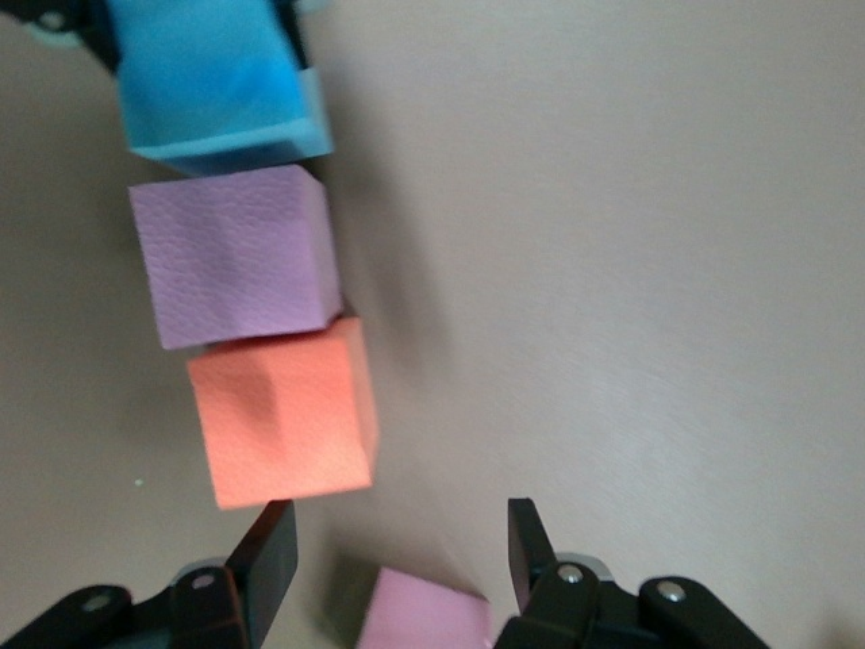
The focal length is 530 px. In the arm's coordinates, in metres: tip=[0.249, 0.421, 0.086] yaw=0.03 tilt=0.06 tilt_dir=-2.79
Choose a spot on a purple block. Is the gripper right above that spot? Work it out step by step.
Purple block: pixel (238, 244)
Where the gripper would land: (423, 421)
Offset right in the picture: about -0.060 m
Offset up in the picture: about 0.086 m
Picture right, in the arm's axes = (cos(yaw), sin(yaw)) = (cos(0.03), sin(0.03)) = (1.000, 0.030)
Picture up, in the arm's axes = (-sin(yaw), cos(yaw)) = (-0.030, 1.000)
Move = offset right * picture right + offset up * picture up = -0.060 * (1.000, 0.030) + 0.086 * (-0.030, 1.000) = (-0.063, 0.084) m
New position = tip + move = (0.249, 0.421) + (-0.063, 0.084) = (0.186, 0.505) m
Length of the move = sqrt((-0.063)^2 + 0.084^2) = 0.105 m
Lined up (within 0.02 m)? 0.105 >= 0.02, so no
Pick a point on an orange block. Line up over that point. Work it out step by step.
Orange block: pixel (287, 409)
Where the gripper would land: (423, 421)
Offset right in the picture: about -0.046 m
Offset up in the picture: about 0.025 m
Picture right, in the arm's axes = (cos(yaw), sin(yaw)) = (cos(0.03), sin(0.03)) = (1.000, 0.030)
Picture up, in the arm's axes = (-sin(yaw), cos(yaw)) = (-0.030, 1.000)
Move = offset right * picture right + offset up * picture up = -0.046 * (1.000, 0.030) + 0.025 * (-0.030, 1.000) = (-0.047, 0.024) m
New position = tip + move = (0.249, 0.421) + (-0.047, 0.024) = (0.202, 0.445) m
Length of the move = sqrt((-0.047)^2 + 0.024^2) = 0.053 m
Lined up before the move (within 0.02 m)? 0.053 >= 0.02, so no
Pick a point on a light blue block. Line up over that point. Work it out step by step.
Light blue block: pixel (218, 100)
Where the gripper would land: (423, 421)
Offset right in the picture: about -0.063 m
Offset up in the picture: about 0.134 m
Picture right, in the arm's axes = (cos(yaw), sin(yaw)) = (cos(0.03), sin(0.03)) = (1.000, 0.030)
Picture up, in the arm's axes = (-sin(yaw), cos(yaw)) = (-0.030, 1.000)
Move = offset right * picture right + offset up * picture up = -0.063 * (1.000, 0.030) + 0.134 * (-0.030, 1.000) = (-0.067, 0.132) m
New position = tip + move = (0.249, 0.421) + (-0.067, 0.132) = (0.182, 0.553) m
Length of the move = sqrt((-0.067)^2 + 0.132^2) = 0.148 m
Lined up before the move (within 0.02 m)? 0.148 >= 0.02, so no
